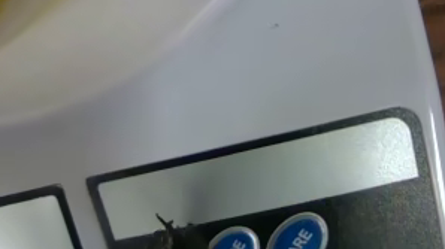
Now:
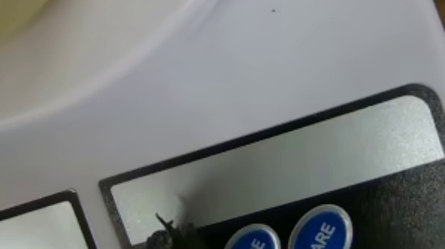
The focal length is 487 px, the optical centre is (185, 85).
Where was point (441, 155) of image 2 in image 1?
[415, 174]
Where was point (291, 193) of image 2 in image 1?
[275, 200]
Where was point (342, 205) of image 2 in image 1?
[321, 213]
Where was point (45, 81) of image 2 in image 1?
[42, 82]
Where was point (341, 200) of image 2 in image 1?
[320, 209]
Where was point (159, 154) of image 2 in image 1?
[149, 156]
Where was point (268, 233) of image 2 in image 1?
[249, 235]
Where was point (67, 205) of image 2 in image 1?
[53, 199]
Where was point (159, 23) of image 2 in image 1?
[164, 33]
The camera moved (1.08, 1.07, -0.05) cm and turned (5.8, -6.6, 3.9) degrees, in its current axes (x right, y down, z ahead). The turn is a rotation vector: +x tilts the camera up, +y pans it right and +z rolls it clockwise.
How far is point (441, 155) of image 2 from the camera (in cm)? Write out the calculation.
Same point in image 1: (415, 174)
Lens distortion: small
With the camera's turn undone = (415, 174) rotated by (-5.8, 6.6, -3.9) degrees = (502, 214)
Disparity in x = 502 - 441 = 61 px
Pixels from centre = 502 - 185 = 317 px
Depth = (focal length * move right - pixels from centre * move ahead) / disparity = (487 * 1.08 - 317 * (-0.05)) / 61 = (525.96 - (-15.85)) / 61 = 541.81 / 61 = 8.9 cm
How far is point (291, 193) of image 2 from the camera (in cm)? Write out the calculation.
Same point in image 1: (275, 200)
Lens distortion: small
With the camera's turn undone = (275, 200) rotated by (-5.8, 6.6, -3.9) degrees = (348, 249)
Disparity in x = 348 - 291 = 57 px
Pixels from centre = 348 - 185 = 163 px
Depth = (focal length * move right - pixels from centre * move ahead) / disparity = (487 * 1.08 - 163 * (-0.05)) / 57 = (525.96 - (-8.15)) / 57 = 534.11 / 57 = 9.4 cm
